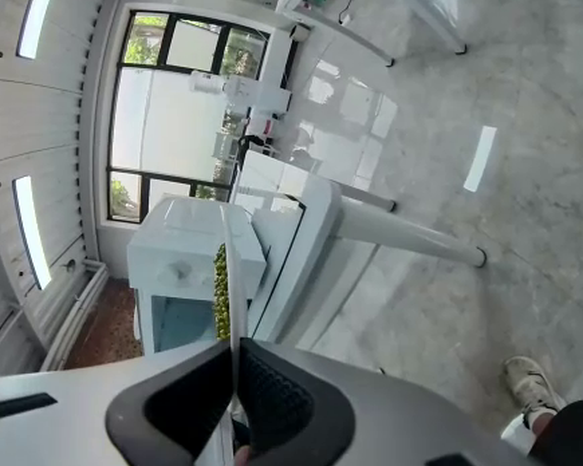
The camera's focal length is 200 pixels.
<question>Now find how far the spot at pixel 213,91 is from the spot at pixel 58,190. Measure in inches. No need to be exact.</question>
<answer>Roughly 98 in.</answer>
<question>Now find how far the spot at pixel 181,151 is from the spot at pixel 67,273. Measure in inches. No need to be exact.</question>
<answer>Roughly 109 in.</answer>
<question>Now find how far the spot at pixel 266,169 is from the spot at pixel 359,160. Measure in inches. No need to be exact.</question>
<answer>Roughly 42 in.</answer>
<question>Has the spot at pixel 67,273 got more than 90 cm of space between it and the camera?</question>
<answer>Yes</answer>
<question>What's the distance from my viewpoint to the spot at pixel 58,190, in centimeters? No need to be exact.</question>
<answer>I'd estimate 154 cm.</answer>
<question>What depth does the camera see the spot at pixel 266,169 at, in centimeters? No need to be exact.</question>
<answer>Somewhere near 51 cm.</answer>
